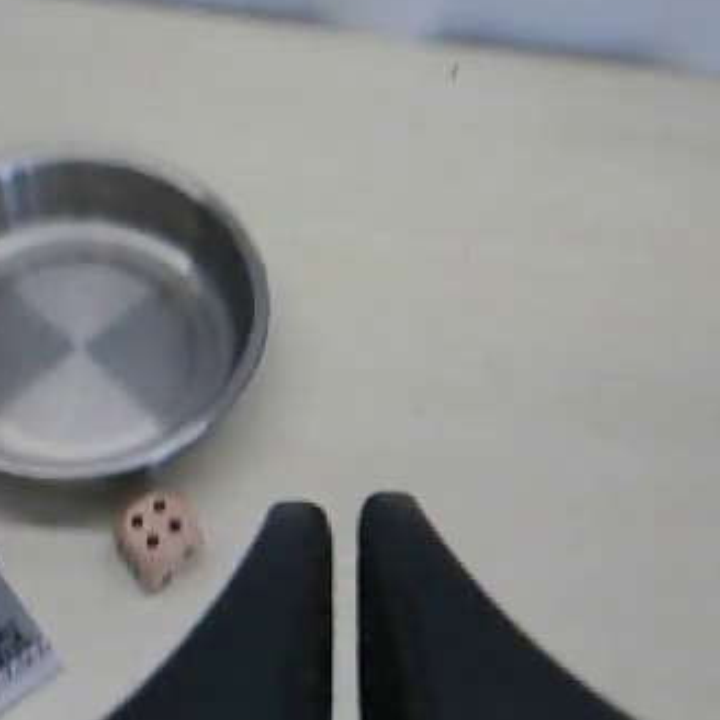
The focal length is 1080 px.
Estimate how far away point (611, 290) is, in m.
0.599
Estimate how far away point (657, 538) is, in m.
0.517
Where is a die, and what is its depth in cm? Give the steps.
Pixel: (159, 534)
Edges: (134, 499), (179, 570)
Size in pixels = sqrt((179 - 134)^2 + (570 - 499)^2) = 84 px
True size: about 3.6 cm
Distance = focal length * true size / size in pixels = 1080 * 3.6 / 84 = 46.3 cm
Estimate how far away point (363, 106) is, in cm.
65.6
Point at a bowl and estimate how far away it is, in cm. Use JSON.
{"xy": [71, 304], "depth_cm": 54.9}
